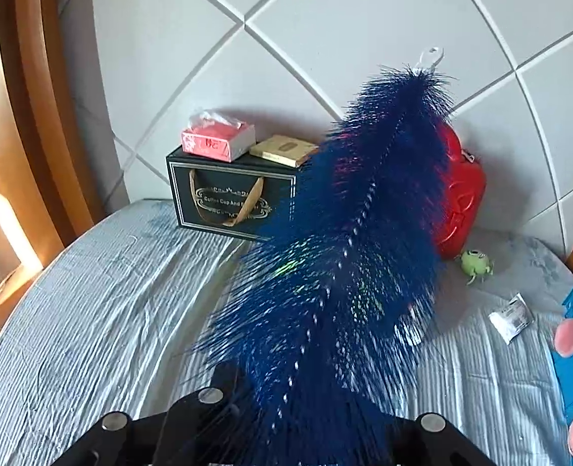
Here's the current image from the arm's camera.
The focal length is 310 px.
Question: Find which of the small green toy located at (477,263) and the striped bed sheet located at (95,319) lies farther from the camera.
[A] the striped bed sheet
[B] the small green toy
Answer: B

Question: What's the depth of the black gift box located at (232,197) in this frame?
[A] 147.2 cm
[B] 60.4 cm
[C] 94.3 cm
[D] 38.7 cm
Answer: B

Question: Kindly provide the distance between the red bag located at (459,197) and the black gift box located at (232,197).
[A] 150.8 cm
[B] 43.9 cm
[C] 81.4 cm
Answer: B

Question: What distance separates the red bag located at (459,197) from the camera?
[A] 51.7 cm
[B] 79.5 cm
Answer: A

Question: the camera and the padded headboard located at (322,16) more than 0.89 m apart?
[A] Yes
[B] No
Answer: B

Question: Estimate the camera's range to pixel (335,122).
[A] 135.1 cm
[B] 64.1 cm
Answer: B

